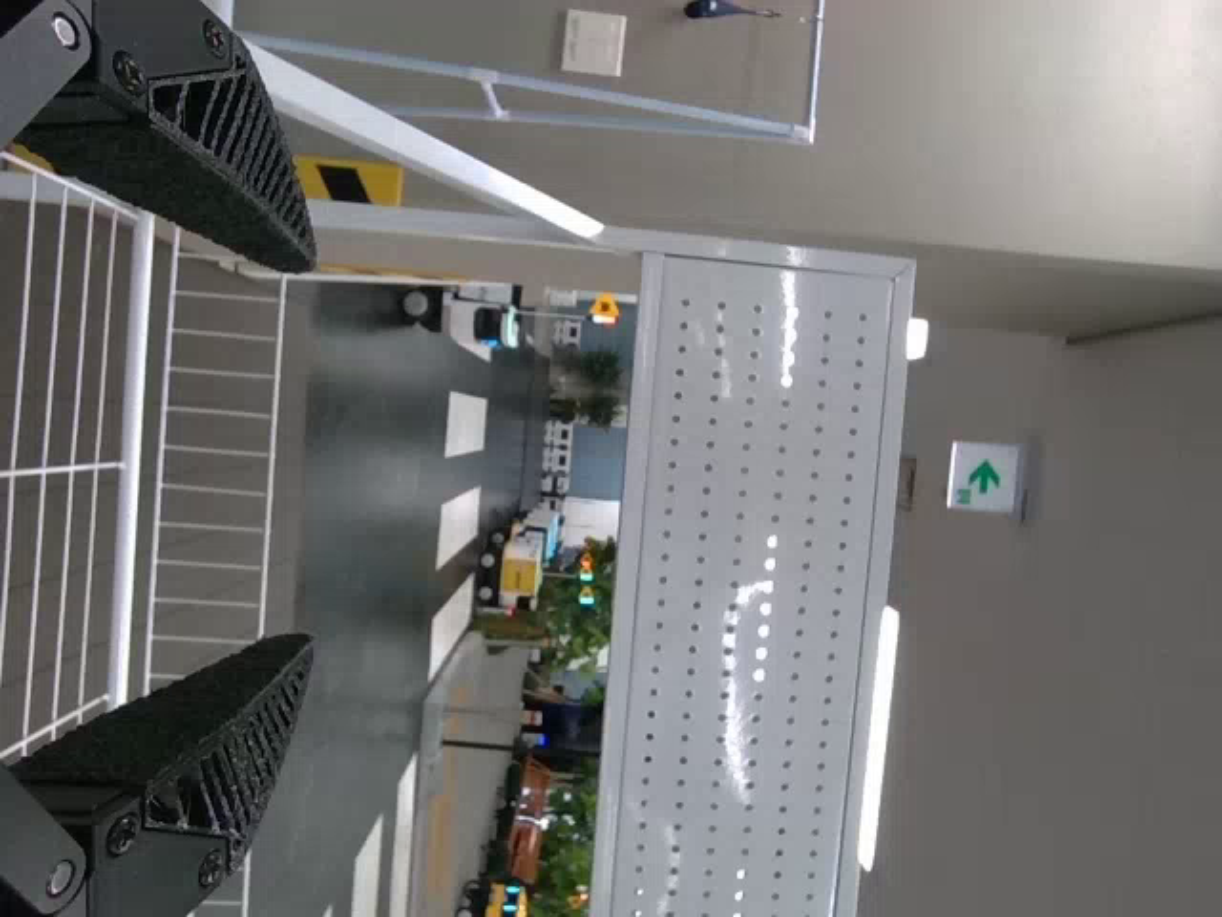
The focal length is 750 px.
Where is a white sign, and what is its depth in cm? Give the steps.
Pixel: (986, 469)
Opposite edges: (950, 476), (1021, 479)
Size in the image = √((1021 − 950)² + (479 − 476)²) = 71 px
Actual size ≈ 23.3 cm
Distance from the camera = focal length × actual size ÷ size in the image = 750 × 23.3 ÷ 71 = 246.1 cm
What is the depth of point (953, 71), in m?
1.518
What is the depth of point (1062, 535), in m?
2.301
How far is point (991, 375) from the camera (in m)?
2.536
